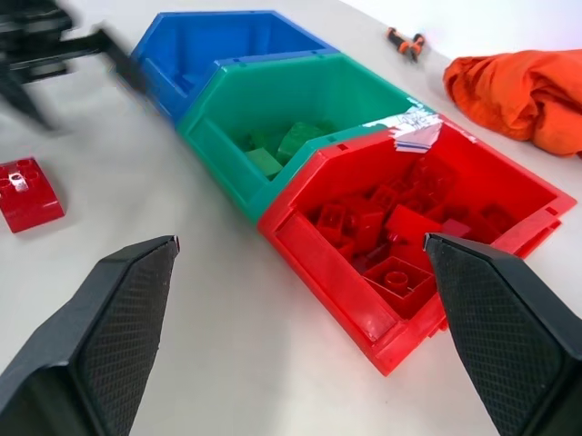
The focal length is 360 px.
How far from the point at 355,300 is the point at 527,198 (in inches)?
6.21

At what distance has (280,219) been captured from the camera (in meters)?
0.222

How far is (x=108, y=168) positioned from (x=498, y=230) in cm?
29.6

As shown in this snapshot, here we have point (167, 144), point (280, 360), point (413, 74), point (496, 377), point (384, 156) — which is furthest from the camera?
point (413, 74)

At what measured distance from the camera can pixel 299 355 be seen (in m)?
0.209

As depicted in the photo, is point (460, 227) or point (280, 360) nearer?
point (280, 360)

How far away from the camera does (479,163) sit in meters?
0.272

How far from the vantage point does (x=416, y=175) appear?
29.0cm

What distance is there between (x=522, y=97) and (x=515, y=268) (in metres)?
0.439

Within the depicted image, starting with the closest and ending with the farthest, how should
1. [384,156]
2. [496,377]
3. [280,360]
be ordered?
[496,377] < [280,360] < [384,156]

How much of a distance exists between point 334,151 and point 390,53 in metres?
0.491

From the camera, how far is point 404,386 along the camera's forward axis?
209 millimetres

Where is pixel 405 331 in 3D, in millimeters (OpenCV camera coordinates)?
(57, 56, 174)

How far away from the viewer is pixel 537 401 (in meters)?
0.060

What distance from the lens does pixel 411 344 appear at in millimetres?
172

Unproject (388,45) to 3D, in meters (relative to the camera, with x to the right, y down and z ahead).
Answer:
(0.183, -0.308, 0.643)

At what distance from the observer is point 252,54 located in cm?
41.7

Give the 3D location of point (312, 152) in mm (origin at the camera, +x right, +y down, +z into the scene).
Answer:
(15, -40, 220)

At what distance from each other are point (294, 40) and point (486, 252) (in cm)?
36.6

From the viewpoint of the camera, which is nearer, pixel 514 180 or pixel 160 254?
pixel 160 254

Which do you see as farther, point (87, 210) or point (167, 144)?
point (167, 144)

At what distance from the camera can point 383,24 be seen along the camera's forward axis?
2.395ft

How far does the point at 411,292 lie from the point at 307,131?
0.188 metres
